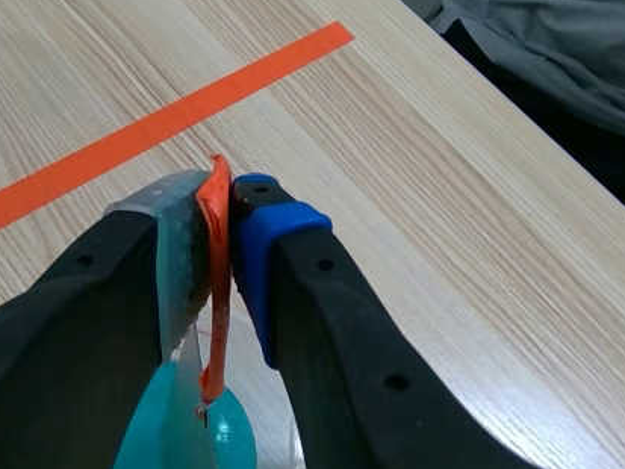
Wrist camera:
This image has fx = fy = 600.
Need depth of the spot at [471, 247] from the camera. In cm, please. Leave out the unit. 36.2
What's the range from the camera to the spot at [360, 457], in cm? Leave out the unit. 6.4
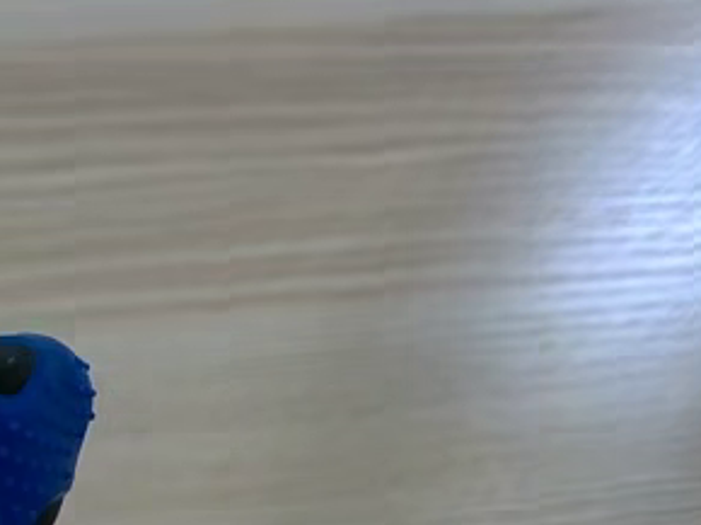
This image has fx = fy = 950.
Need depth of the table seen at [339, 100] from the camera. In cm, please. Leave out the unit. 24.5
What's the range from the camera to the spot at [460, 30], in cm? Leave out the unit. 25.4
